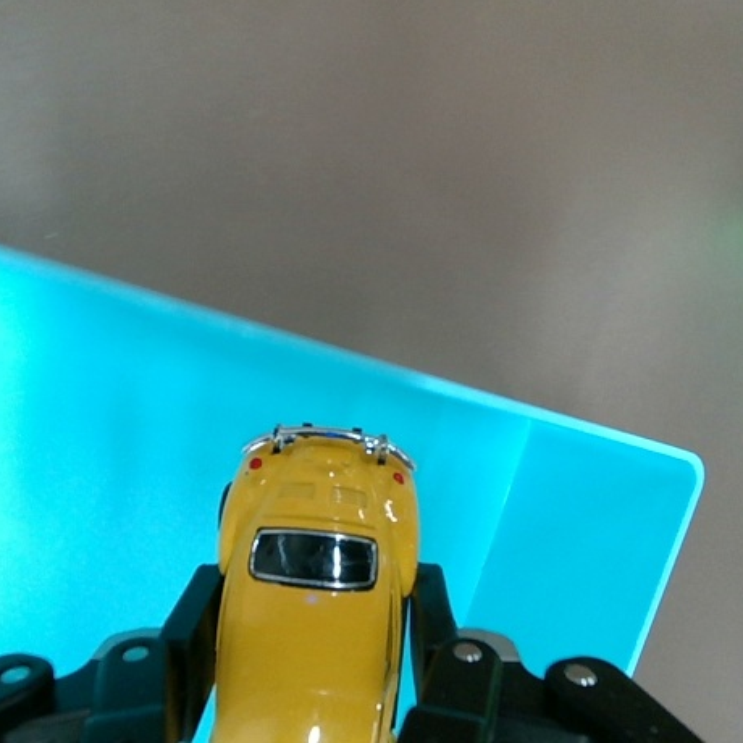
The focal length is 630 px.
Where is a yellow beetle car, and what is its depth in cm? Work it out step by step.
Pixel: (317, 520)
Opposite edges: (225, 582), (411, 588)
Apparent span = √((411 − 225)² + (588 − 582)²) = 186 px
Physical span ≈ 4.2 cm
Distance = focal length × physical span / apparent span = 630 × 4.2 / 186 = 14.2 cm
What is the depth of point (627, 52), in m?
0.326
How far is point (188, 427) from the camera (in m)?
0.267
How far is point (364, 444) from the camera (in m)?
0.163
